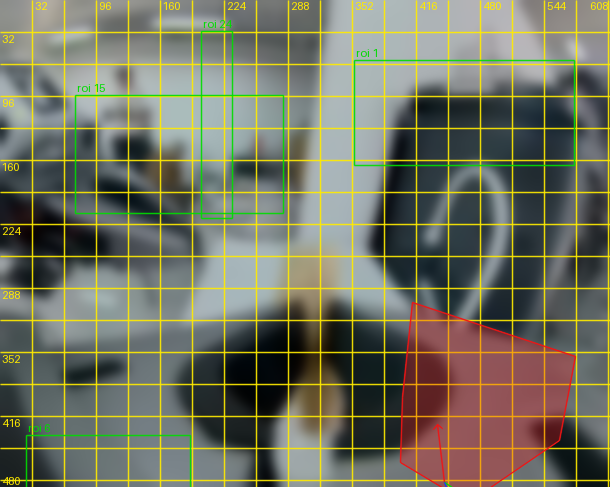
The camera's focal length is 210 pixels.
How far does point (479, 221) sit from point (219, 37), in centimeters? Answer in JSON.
{"estimate_cm": 498.8}
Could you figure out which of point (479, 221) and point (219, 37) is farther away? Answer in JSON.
{"estimate": "point (219, 37)"}
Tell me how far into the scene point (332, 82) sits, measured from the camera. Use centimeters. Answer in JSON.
{"estimate_cm": 47.5}
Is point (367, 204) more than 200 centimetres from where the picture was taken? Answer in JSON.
{"estimate": false}
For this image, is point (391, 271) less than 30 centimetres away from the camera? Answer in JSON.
{"estimate": false}
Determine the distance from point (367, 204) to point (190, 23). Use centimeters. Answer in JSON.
{"estimate_cm": 360.9}
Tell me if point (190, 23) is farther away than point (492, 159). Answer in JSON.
{"estimate": true}
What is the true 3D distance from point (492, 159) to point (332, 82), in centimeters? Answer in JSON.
{"estimate_cm": 47.1}
